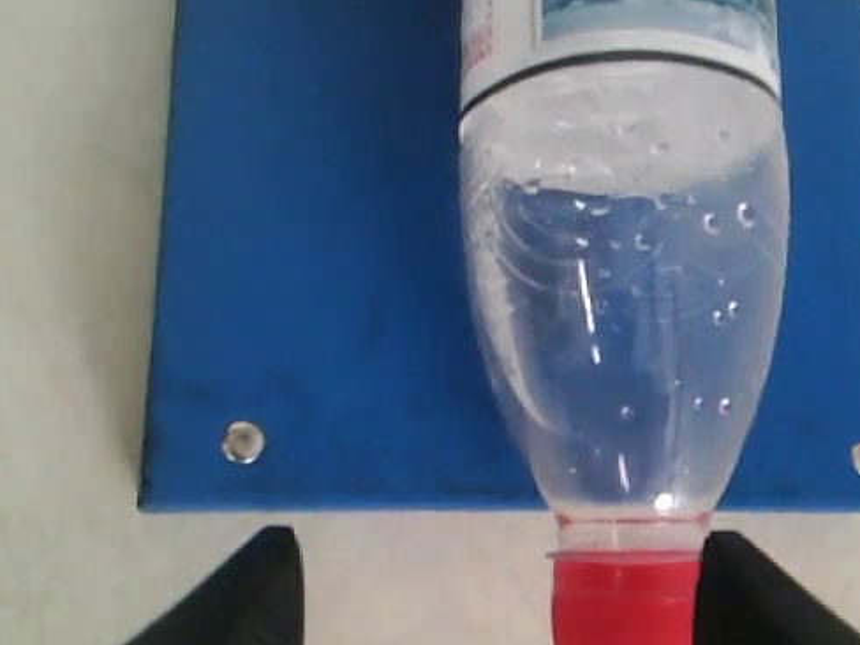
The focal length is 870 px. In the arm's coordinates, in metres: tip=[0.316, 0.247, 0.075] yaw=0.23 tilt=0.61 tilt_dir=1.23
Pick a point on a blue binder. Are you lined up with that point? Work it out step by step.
Blue binder: at (311, 254)
Going straight down, the gripper lands at: (373, 544)
Error right in the image ≈ -0.020 m
Error up in the image ≈ 0.061 m
Image right, in the arm's axes = (cos(yaw), sin(yaw)) = (cos(0.23), sin(0.23)) = (0.974, 0.228)
Image up, in the arm's axes = (-sin(yaw), cos(yaw)) = (-0.228, 0.974)
Move = error right * image right + error up * image up = -0.020 * (0.974, 0.228) + 0.061 * (-0.228, 0.974) = (-0.033, 0.055) m
Target = tip + move = (0.316, 0.247) + (-0.033, 0.055) = (0.283, 0.302) m
Length of the move = sqrt((-0.033)^2 + 0.055^2) = 0.064 m
Lined up (within 0.02 m)? 0.064 >= 0.02, so no
